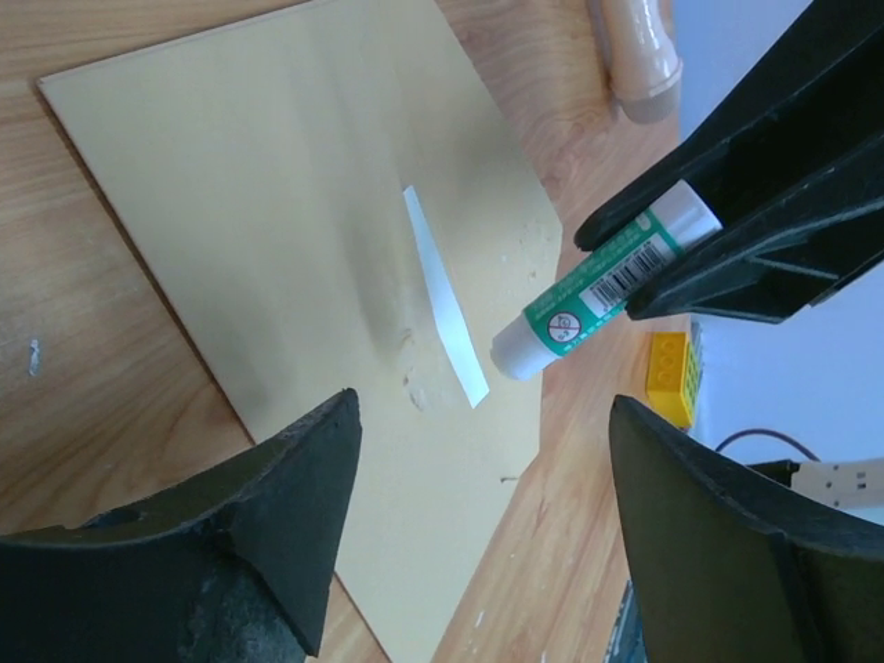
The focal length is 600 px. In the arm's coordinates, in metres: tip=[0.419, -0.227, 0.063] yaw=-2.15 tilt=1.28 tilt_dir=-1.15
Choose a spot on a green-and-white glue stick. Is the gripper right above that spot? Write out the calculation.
Green-and-white glue stick: pixel (579, 304)
Going straight down, the gripper lands at: (324, 398)
Offset right in the picture ≈ 0.031 m
Offset up in the picture ≈ 0.027 m
Picture right, in the arm's axes = (cos(yaw), sin(yaw)) = (cos(-2.15), sin(-2.15)) = (-0.547, -0.837)
Picture up, in the arm's axes = (-sin(yaw), cos(yaw)) = (0.837, -0.547)
Move = offset right × picture right + offset up × picture up = 0.031 × (-0.547, -0.837) + 0.027 × (0.837, -0.547) = (0.006, -0.041) m
Goal = tip + move = (0.419, -0.227) + (0.006, -0.041) = (0.425, -0.268) m
Length of the move = √(0.006² + (-0.041)²) = 0.041 m
Lined up (within 0.02 m)? 0.041 ≥ 0.02, so no
